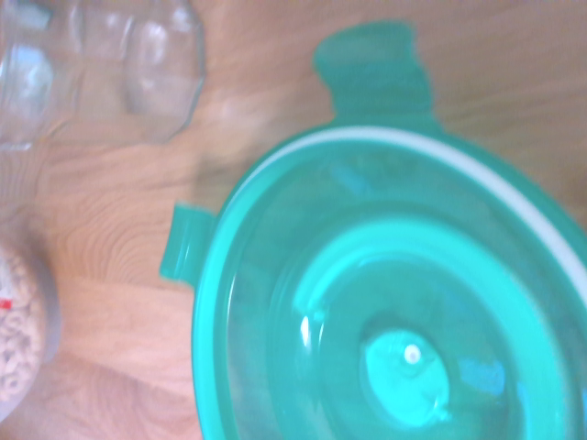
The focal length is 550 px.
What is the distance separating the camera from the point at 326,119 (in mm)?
183

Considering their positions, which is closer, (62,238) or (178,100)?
(178,100)

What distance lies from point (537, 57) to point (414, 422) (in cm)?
11.1

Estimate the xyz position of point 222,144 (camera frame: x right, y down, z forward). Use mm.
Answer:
(-29, -28, 220)

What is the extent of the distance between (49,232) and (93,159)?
7.1cm

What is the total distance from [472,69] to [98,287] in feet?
0.755

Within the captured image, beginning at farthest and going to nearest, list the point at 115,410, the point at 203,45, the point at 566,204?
1. the point at 115,410
2. the point at 203,45
3. the point at 566,204

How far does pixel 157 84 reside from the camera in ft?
0.734

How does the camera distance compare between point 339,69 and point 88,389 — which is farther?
point 88,389

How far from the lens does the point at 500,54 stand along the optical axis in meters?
0.141

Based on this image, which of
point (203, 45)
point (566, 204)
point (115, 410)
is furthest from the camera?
point (115, 410)

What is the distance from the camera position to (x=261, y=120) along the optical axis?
0.203 meters

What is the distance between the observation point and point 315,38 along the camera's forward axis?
0.598 feet

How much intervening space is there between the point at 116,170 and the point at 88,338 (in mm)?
103

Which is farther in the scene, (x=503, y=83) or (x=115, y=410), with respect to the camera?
(x=115, y=410)

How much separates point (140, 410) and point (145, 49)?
0.179m

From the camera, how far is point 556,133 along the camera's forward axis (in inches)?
5.35

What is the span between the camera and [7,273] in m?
0.316

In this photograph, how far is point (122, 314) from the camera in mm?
288

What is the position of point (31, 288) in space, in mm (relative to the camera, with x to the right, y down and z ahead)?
(-149, 42, 319)

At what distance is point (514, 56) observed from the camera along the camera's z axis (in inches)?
5.48

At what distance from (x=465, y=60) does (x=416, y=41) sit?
1.6 cm

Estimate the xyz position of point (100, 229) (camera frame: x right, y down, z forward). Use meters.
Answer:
(-0.102, 0.008, 0.293)
